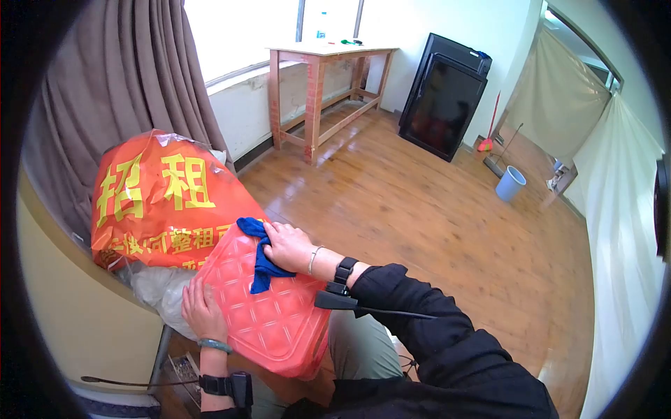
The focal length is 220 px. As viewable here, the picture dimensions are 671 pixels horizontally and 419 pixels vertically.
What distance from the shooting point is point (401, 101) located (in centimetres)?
175.5

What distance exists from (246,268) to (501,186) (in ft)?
5.57

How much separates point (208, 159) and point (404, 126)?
155.0 centimetres

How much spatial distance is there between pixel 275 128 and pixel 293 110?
0.774 ft

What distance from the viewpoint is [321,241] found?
1.02 m

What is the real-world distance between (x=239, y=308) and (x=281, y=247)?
0.500ft

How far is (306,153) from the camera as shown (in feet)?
4.07

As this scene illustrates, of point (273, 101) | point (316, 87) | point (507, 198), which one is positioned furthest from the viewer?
point (507, 198)

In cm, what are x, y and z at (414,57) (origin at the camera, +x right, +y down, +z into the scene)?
(60.3, -126.0, 140.1)

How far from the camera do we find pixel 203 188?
539 mm

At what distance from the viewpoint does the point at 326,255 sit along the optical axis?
370 mm

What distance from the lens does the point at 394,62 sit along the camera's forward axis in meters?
1.52

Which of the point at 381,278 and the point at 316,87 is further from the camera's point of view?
the point at 316,87

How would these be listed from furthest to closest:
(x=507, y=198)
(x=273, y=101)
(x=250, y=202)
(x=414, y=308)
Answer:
(x=507, y=198) → (x=273, y=101) → (x=250, y=202) → (x=414, y=308)

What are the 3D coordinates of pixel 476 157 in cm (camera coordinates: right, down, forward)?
(124.2, -46.9, 168.6)

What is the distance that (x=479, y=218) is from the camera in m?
1.25

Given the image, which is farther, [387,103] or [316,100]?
[387,103]

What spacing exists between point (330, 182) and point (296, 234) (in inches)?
33.36

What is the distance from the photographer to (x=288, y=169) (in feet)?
4.17

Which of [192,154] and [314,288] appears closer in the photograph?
[314,288]

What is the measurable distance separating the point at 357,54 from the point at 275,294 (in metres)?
1.34

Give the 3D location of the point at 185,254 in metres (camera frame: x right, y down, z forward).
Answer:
(-0.467, 0.138, 0.499)

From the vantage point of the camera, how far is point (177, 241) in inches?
18.28
